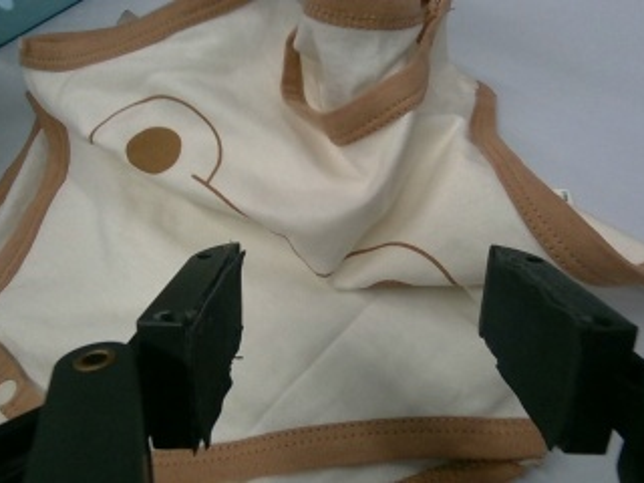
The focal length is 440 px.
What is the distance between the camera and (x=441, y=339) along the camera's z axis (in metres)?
0.143

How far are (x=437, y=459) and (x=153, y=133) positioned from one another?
0.535ft

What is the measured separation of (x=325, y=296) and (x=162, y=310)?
92 millimetres

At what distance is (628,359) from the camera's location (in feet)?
0.217

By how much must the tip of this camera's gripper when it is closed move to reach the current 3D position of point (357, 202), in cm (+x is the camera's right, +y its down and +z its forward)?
(0.4, -2.0, 3.8)

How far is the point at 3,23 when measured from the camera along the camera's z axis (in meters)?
0.299

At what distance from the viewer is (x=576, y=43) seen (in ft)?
0.701

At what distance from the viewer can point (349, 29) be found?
0.506 feet

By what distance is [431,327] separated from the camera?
0.481 feet

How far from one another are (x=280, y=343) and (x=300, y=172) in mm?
63

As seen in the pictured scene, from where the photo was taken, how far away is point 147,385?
6.9cm

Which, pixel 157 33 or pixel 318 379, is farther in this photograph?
pixel 157 33

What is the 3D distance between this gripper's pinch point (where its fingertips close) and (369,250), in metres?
0.045

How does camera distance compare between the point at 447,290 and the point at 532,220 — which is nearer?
the point at 532,220

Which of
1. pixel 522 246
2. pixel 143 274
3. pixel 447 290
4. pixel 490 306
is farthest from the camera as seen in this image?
pixel 143 274

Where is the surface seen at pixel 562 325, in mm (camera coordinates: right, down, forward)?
(39, 14, 71)

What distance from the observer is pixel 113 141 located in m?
0.189

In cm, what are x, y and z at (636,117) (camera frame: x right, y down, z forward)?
(13.2, -5.2, 18.3)

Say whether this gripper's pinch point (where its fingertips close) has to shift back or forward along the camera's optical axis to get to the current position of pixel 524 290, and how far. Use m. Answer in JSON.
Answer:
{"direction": "back", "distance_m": 0.031}

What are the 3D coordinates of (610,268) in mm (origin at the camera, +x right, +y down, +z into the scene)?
(84, 8, 127)

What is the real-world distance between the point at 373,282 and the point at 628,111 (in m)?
0.136

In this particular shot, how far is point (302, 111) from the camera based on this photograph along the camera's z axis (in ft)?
0.566

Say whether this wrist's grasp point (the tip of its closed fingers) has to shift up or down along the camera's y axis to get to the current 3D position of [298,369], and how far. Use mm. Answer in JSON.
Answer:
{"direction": "down", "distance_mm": 36}

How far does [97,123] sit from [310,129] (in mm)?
100

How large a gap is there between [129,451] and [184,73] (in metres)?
0.177

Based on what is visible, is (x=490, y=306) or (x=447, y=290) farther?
(x=447, y=290)

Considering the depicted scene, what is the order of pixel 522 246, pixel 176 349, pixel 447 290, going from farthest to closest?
pixel 447 290, pixel 522 246, pixel 176 349
